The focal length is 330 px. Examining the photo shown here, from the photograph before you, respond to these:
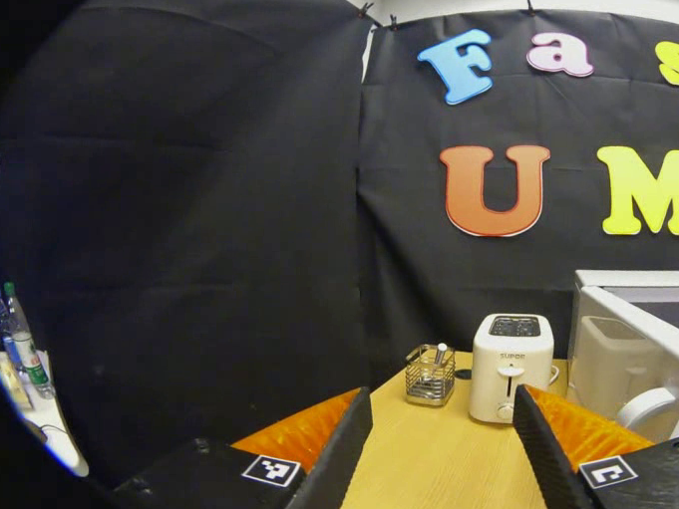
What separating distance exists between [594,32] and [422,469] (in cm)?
137.5

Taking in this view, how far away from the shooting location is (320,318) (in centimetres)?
80.4

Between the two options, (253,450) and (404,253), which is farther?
(404,253)

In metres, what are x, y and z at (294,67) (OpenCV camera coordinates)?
(-0.178, -0.578, 0.754)

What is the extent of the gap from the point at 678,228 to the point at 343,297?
93.2 cm

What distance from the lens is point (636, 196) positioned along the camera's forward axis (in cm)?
53.5

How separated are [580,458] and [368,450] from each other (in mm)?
361

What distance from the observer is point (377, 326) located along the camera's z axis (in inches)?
34.54

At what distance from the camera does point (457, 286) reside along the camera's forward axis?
0.77 metres

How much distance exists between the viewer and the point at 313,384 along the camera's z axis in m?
0.78

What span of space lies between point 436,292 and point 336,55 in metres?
0.87

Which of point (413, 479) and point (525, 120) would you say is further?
point (525, 120)

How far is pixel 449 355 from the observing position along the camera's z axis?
468 millimetres

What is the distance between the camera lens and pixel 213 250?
26.86 inches

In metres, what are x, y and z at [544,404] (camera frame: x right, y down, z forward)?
(0.081, 0.075, 0.100)

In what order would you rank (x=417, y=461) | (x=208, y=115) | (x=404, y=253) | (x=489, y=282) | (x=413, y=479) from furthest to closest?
1. (x=404, y=253)
2. (x=489, y=282)
3. (x=208, y=115)
4. (x=417, y=461)
5. (x=413, y=479)

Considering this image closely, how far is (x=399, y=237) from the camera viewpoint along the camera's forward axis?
0.84 m

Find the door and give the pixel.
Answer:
[665, 360]
